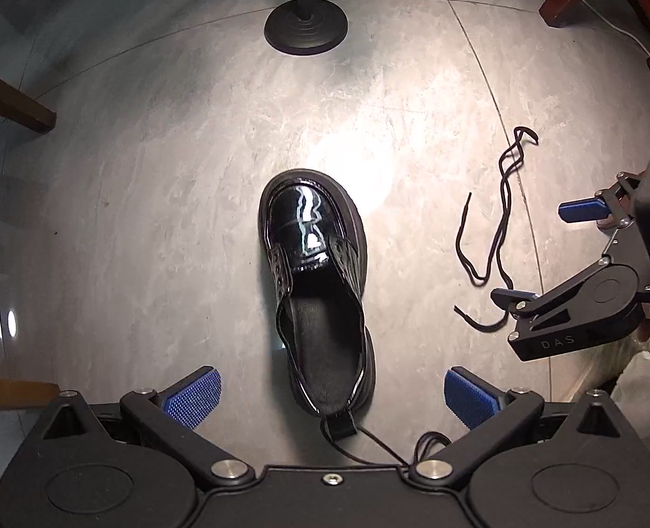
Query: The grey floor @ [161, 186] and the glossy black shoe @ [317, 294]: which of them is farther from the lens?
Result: It's the grey floor.
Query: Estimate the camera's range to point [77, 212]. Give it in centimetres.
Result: 38.1 centimetres from the camera.
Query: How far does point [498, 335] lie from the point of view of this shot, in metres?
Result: That's 0.360 metres.
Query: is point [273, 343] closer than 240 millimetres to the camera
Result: no
